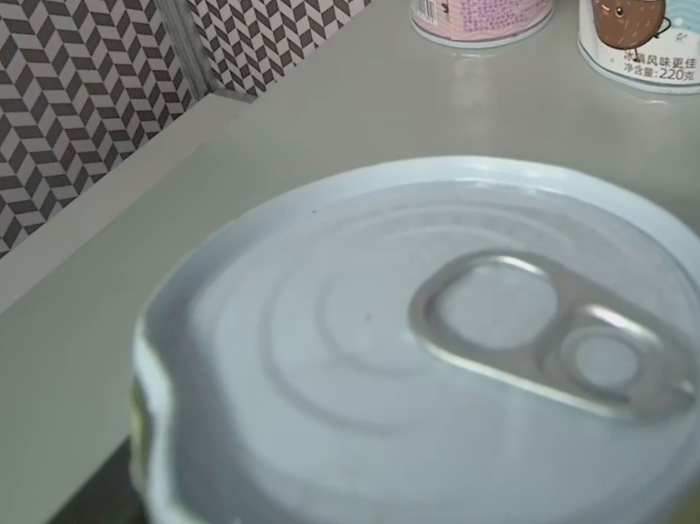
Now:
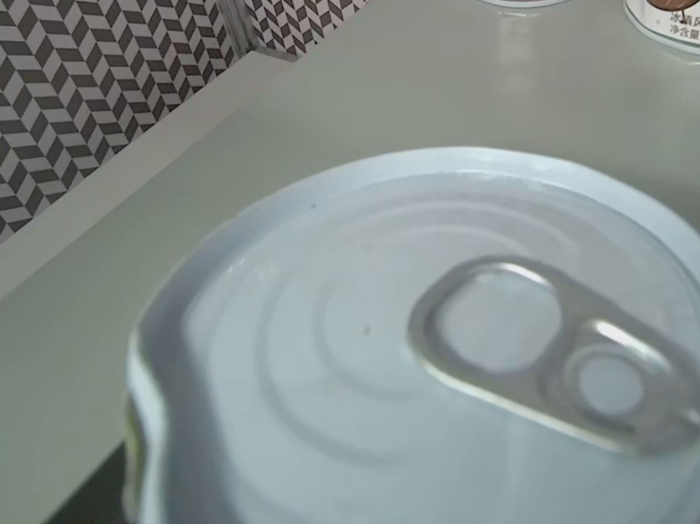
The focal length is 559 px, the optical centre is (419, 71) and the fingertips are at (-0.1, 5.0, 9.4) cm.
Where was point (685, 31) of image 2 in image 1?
[639, 69]
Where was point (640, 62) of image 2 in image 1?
[596, 100]
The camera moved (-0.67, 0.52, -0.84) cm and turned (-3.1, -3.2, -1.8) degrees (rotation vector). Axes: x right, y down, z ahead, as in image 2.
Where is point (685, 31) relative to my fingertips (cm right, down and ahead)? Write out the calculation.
Same point in image 1: (639, 69)
Lens distortion: small, but non-square pixels can throw off triangulation
Estimated depth ~ 21.0 cm
Right of the camera = (x - centre x) * depth / focal length = (685 - 419) * 21.0 / 559 = 10.0 cm
Down from the camera = (y - centre y) * depth / focal length = (31 - 71) * 21.0 / 559 = -1.5 cm
Offset = (right, down, depth) - fingertips = (10.0, -1.5, 21.0) - (-0.1, 5.0, 9.4) = (10.1, -6.5, 11.6) cm
Between the fingers? no
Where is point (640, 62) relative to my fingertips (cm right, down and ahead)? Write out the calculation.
Same point in image 1: (596, 100)
Lens distortion: small, but non-square pixels can throw off triangulation
Estimated depth ~ 21.4 cm
Right of the camera = (x - centre x) * depth / focal length = (640 - 419) * 21.4 / 559 = 8.5 cm
Down from the camera = (y - centre y) * depth / focal length = (62 - 71) * 21.4 / 559 = -0.3 cm
Offset = (right, down, depth) - fingertips = (8.5, -0.3, 21.4) - (-0.1, 5.0, 9.4) = (8.6, -5.3, 12.0) cm
Between the fingers? no
